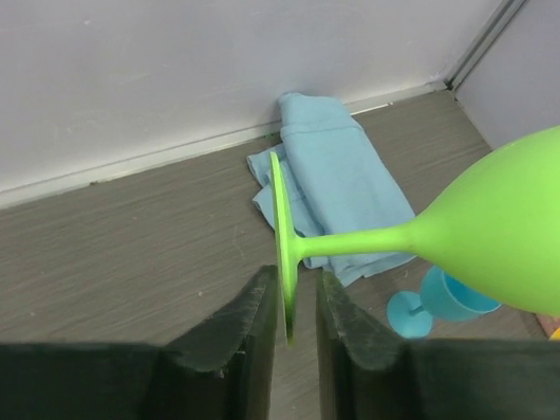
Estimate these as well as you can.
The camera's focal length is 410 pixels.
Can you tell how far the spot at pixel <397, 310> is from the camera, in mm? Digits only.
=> 608
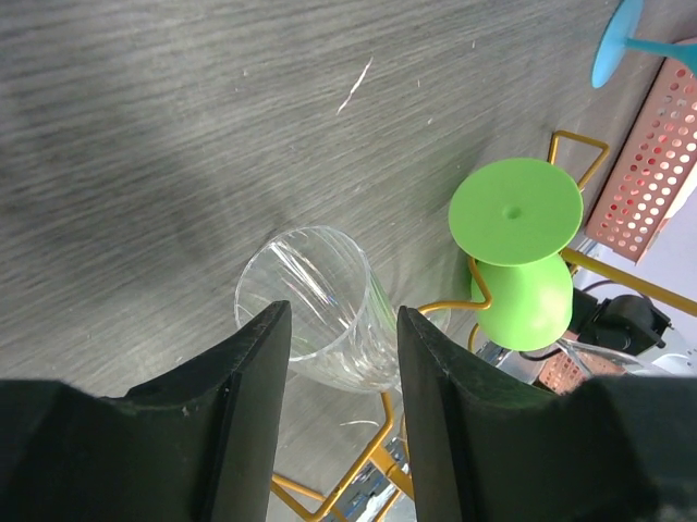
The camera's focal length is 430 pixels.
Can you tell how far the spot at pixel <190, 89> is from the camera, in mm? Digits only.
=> 122
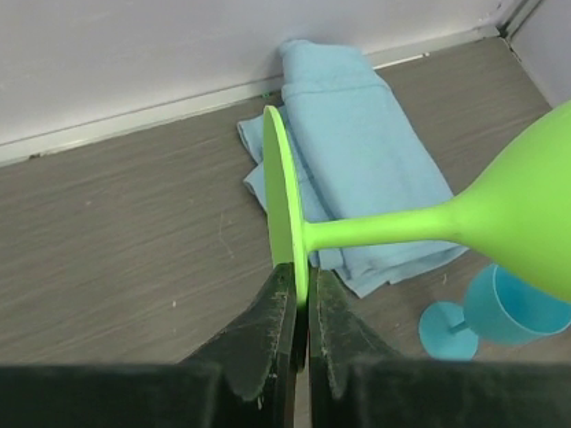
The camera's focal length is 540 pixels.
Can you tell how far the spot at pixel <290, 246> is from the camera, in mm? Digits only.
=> 140
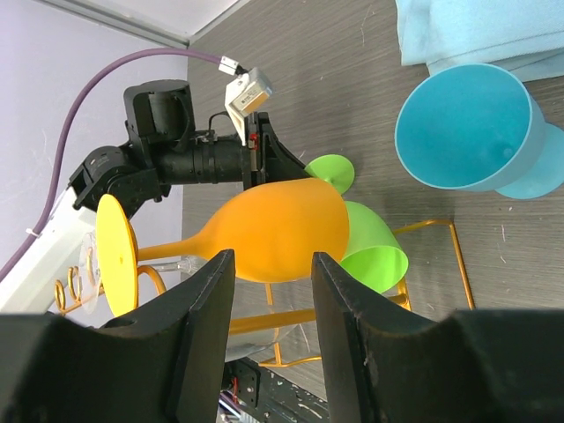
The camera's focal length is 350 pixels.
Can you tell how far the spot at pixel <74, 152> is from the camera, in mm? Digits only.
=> 777
